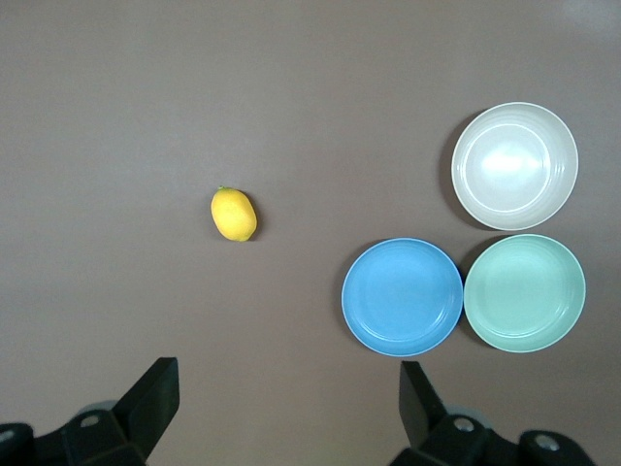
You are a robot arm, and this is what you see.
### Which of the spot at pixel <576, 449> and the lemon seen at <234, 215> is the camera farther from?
The lemon seen at <234, 215> is more distant.

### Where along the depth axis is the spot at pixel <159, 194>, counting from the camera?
616 mm, roughly.

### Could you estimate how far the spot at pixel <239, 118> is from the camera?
Maybe 602 mm.

